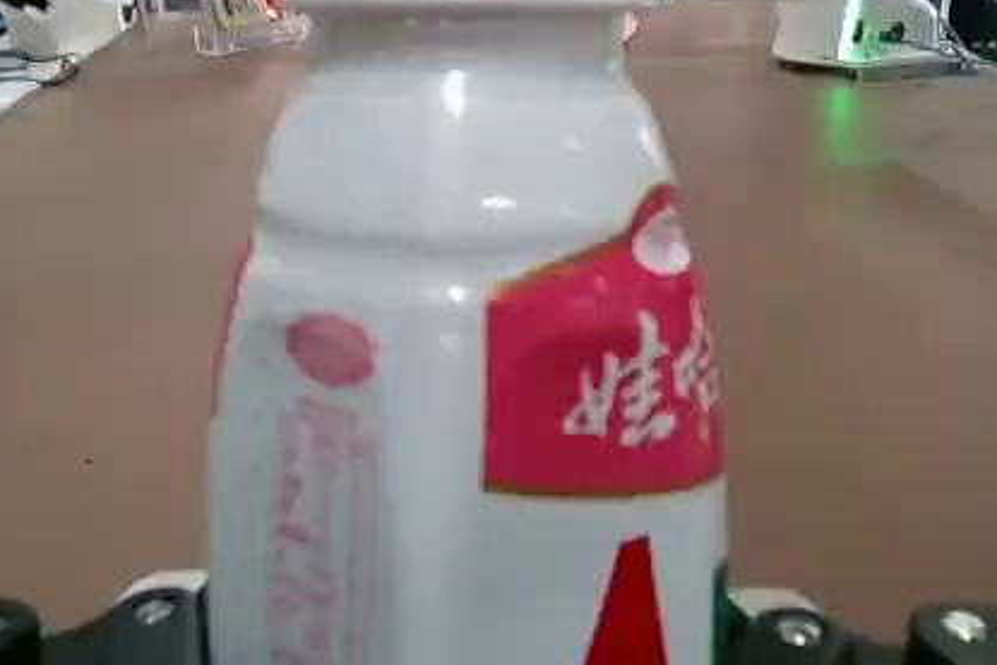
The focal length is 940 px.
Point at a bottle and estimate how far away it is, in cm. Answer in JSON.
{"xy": [472, 351], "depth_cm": 8.4}
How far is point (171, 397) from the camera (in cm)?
45.6
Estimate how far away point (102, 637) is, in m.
0.108
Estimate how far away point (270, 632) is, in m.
0.095
